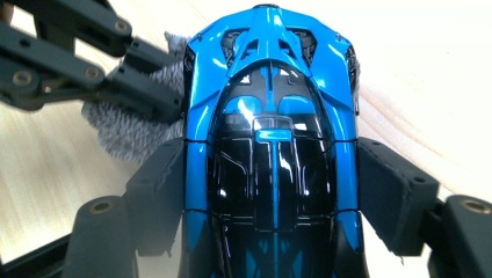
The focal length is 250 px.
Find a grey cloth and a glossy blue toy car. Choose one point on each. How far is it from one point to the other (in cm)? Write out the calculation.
Grey cloth: pixel (130, 136), depth: about 13.1 cm
Glossy blue toy car: pixel (272, 65), depth: about 8.8 cm
Offset across the image: about 7.3 cm
Depth offset = 13.1 - 8.8 = 4.3 cm
Total distance = sqrt(offset across the image^2 + depth offset^2) = sqrt(7.3^2 + 4.3^2) = 8.5 cm
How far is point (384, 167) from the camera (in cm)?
7.2
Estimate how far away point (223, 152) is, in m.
0.081
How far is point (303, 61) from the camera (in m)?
0.088
